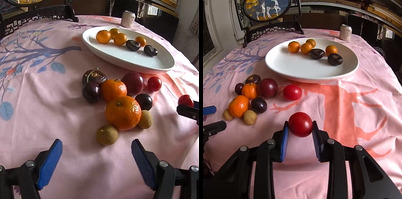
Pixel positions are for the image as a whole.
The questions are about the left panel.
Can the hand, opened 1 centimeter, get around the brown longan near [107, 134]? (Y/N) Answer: N.
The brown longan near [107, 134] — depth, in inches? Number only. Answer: 4.9
